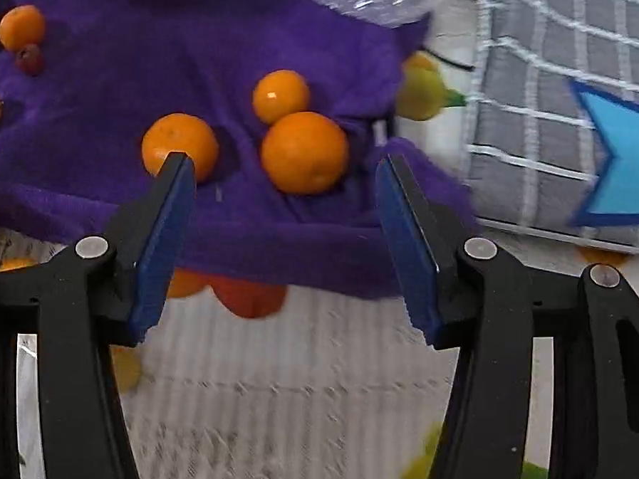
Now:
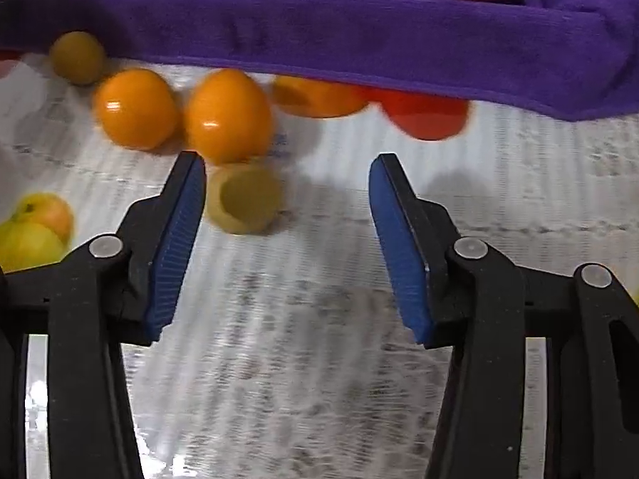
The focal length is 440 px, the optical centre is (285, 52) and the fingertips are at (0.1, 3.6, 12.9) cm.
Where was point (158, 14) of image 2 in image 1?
[31, 205]
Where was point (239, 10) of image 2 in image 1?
[93, 217]
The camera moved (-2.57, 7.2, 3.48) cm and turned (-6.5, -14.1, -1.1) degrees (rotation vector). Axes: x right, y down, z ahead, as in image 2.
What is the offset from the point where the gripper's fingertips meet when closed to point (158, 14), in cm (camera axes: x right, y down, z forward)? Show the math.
In image 1: (31, 205)
Lens distortion: too large to triangulate
Estimated depth ≈ 18.8 cm
Right of the camera ≈ -5.6 cm
Down from the camera ≈ -1.7 cm
From the fingertips = (right, down, depth) - fingertips = (-5.6, -1.7, 18.8) - (0.1, 3.6, 12.9) = (-5.7, -5.3, 5.9) cm
Is that point where the fingertips would close? no
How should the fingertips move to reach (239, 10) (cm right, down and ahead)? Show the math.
In image 1: (93, 217)
Lens distortion: too large to triangulate
Estimated depth ≈ 17.4 cm
Right of the camera = (x - centre x) · depth / focal length = (239 - 285) · 17.4 / 440 = -1.8 cm
Down from the camera = (y - centre y) · depth / focal length = (10 - 52) · 17.4 / 440 = -1.7 cm
From the fingertips = (right, down, depth) - fingertips = (-1.8, -1.7, 17.4) - (0.1, 3.6, 12.9) = (-1.9, -5.3, 4.5) cm
Is that point where the fingertips would close? no
